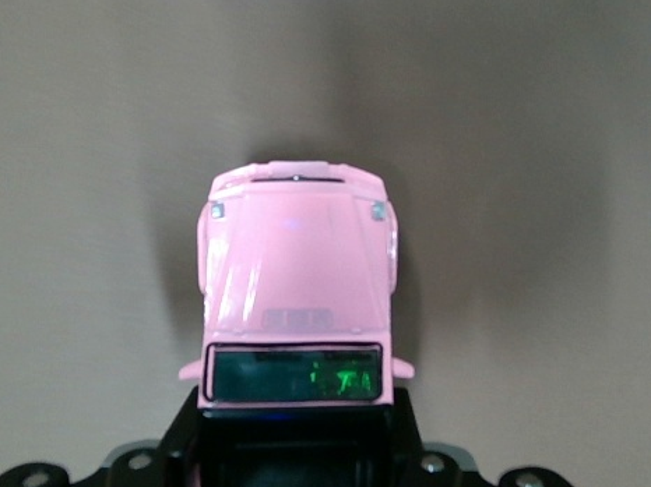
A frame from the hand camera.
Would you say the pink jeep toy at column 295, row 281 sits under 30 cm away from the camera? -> yes
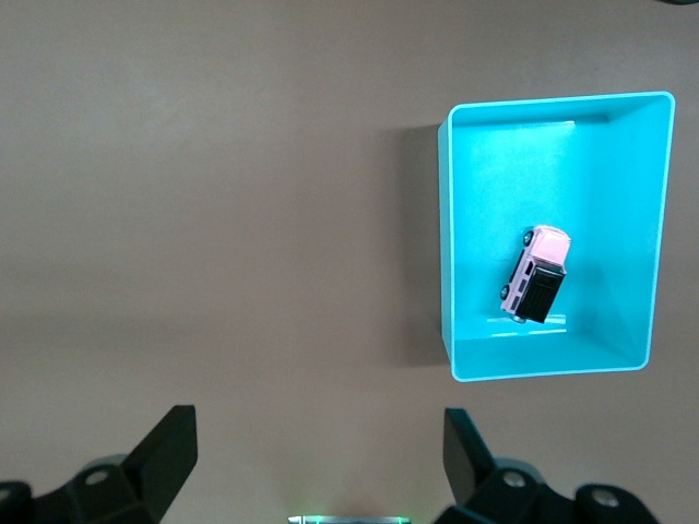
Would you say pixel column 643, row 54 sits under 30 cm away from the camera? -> no
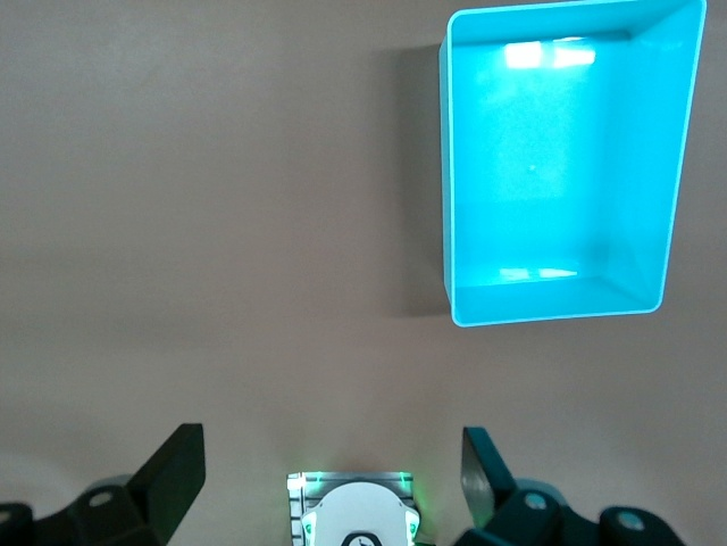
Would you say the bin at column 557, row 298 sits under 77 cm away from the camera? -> yes
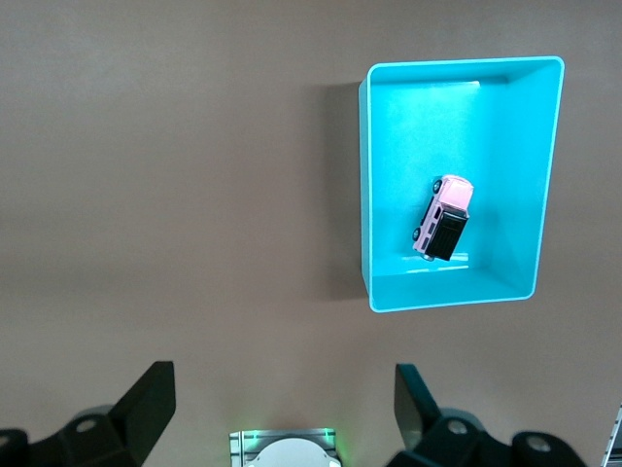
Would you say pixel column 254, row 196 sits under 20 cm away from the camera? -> no
